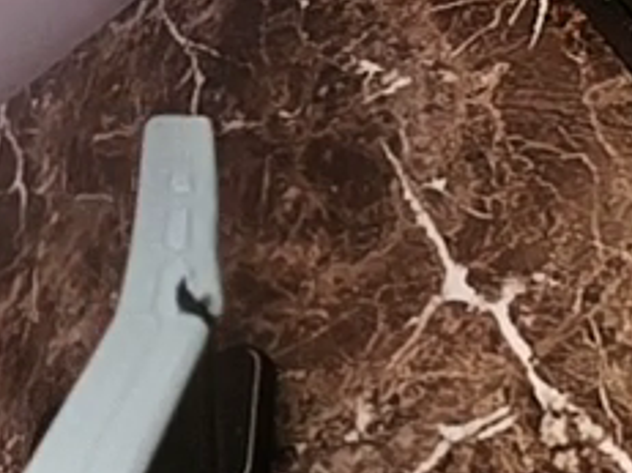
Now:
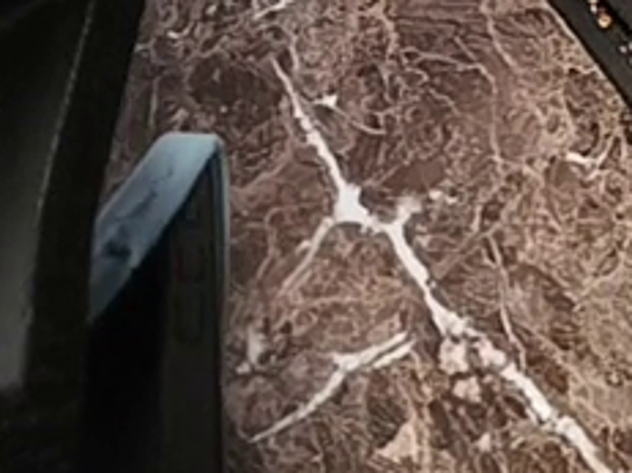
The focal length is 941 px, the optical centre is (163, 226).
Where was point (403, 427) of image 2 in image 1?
out of view
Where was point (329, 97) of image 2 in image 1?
[438, 180]
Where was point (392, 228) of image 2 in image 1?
[497, 307]
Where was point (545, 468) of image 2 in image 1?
out of view
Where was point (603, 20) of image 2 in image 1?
out of view
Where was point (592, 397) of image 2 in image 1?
out of view
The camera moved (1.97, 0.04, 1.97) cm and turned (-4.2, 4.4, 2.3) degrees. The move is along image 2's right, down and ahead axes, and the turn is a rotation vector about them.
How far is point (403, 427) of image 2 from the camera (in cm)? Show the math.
Match in image 1: out of view, so can't triangulate
Depth ≈ 30.5 cm
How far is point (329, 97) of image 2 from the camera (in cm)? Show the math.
Match in image 1: (438, 180)
Lens distortion: too large to triangulate
Depth ≈ 40.1 cm
